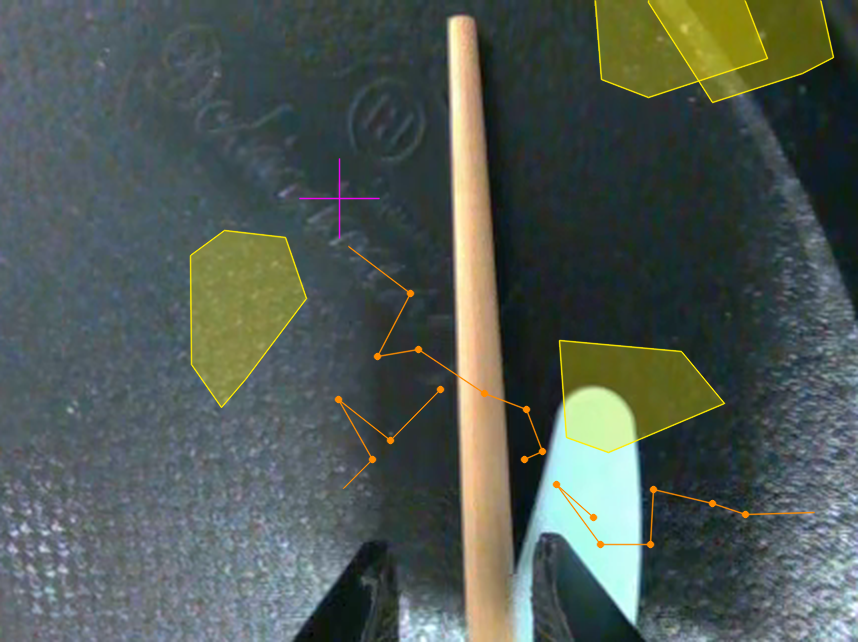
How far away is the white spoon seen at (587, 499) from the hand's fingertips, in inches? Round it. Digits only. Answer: 1
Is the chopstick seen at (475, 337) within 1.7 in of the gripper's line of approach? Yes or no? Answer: yes
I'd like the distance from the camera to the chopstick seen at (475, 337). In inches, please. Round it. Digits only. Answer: 4
